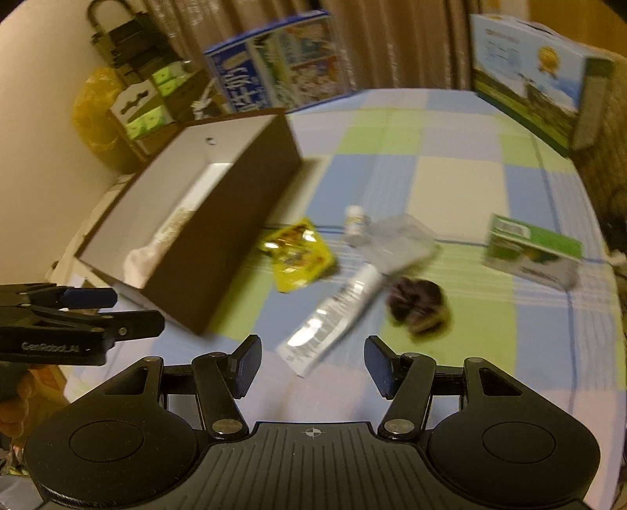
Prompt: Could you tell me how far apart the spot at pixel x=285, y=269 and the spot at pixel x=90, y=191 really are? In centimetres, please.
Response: 169.5

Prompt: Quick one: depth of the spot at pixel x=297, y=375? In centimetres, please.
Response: 29.0

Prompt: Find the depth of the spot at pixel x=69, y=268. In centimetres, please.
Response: 111.1

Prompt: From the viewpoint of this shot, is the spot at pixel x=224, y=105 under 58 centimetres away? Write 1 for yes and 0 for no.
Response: 0

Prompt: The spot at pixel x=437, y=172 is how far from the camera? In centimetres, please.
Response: 39.7

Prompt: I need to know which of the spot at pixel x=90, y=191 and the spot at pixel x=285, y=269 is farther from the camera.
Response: spot at pixel x=90, y=191

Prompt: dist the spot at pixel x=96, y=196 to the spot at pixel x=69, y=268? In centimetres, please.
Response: 52.4

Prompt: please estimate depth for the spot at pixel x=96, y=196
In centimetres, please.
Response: 138.5

